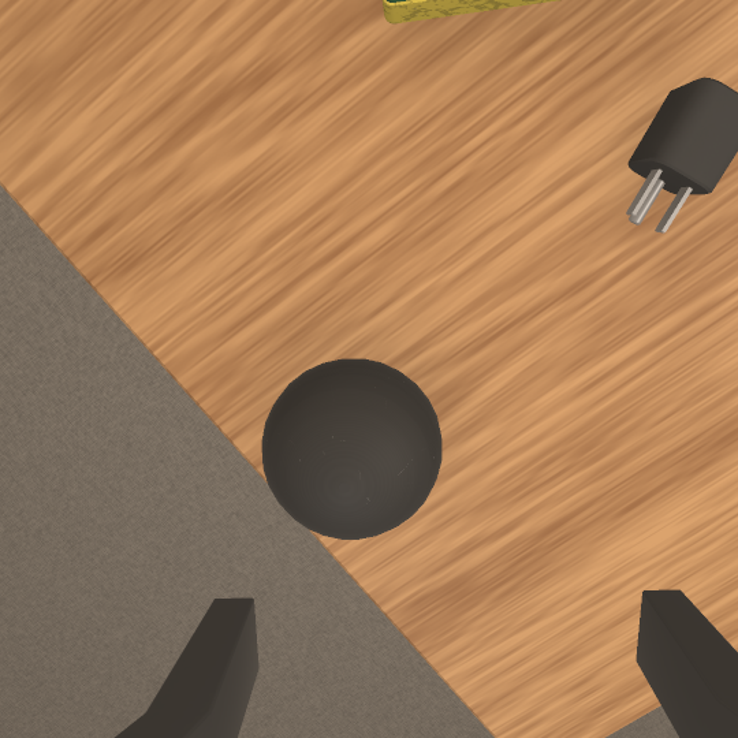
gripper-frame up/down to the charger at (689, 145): up: 4.0 in
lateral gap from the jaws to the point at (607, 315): right: 3.0 in
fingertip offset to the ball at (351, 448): left: 0.9 in / up: 0.3 in / forward: 3.1 in
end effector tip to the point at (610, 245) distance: 6.8 in
